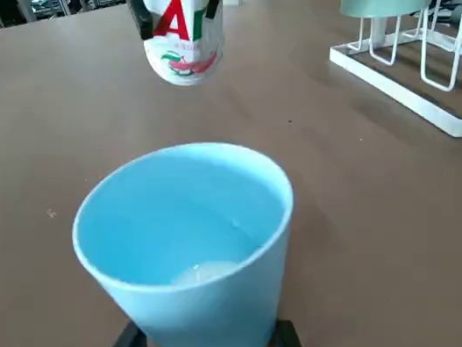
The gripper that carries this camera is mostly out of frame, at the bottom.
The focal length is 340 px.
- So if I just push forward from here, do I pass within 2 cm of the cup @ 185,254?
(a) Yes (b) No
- (b) No
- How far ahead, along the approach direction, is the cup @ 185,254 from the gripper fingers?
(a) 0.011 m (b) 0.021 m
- (b) 0.021 m
